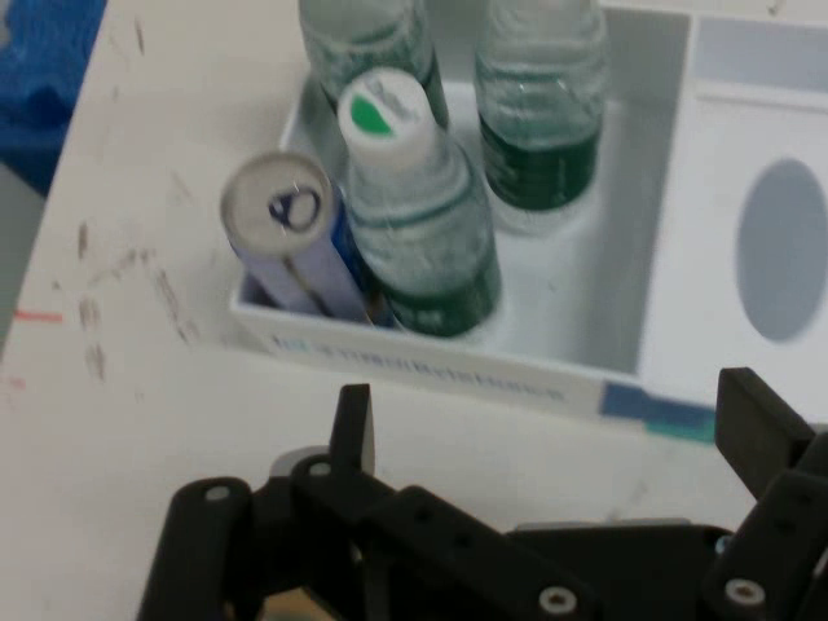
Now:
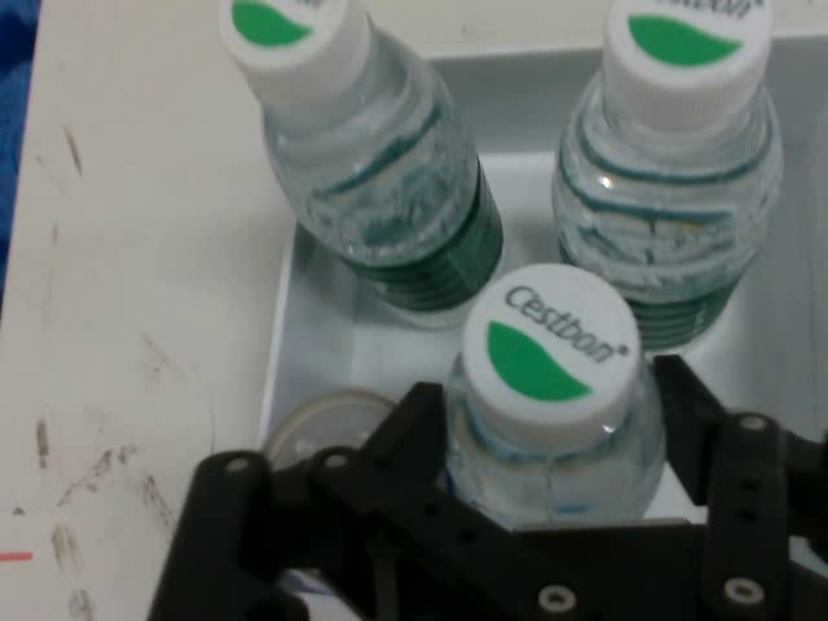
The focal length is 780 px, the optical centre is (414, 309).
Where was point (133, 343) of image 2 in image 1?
[165, 179]
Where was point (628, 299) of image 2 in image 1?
[515, 143]
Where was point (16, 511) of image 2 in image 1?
[54, 286]
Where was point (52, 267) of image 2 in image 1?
[109, 118]
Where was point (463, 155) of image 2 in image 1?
[425, 35]
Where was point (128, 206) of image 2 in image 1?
[176, 82]
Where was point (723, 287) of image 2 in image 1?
[576, 145]
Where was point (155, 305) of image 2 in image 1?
[186, 155]
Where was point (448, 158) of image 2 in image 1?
[414, 29]
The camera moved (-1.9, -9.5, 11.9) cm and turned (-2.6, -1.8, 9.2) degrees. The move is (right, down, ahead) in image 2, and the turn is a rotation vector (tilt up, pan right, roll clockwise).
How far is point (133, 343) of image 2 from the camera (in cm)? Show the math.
In image 1: (165, 179)
Lens distortion: small
With the camera's turn undone = (165, 179) rotated by (2.6, 1.8, -9.2) degrees = (170, 184)
Disparity in y = 184 − 343 = -159 px
Pixels from centre = 184 − 309 = -125 px
Depth = (focal length × move down − pixels from centre × move ahead) / disparity = (780 × (-9.5) − (-125) × 11.9) / (-159) = (-7410 − (-1487.5)) / (-159) = -5922.5 / (-159) = 37.2 cm
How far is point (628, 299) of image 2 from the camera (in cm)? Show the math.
In image 1: (515, 143)
Lens distortion: small
With the camera's turn undone = (515, 143) rotated by (2.6, 1.8, -9.2) degrees = (510, 89)
Disparity in y = 89 − 299 = -210 px
Pixels from centre = 89 − 309 = -220 px
Depth = (focal length × move down − pixels from centre × move ahead) / disparity = (780 × (-9.5) − (-220) × 11.9) / (-210) = (-7410 − (-2618)) / (-210) = -4792 / (-210) = 22.8 cm
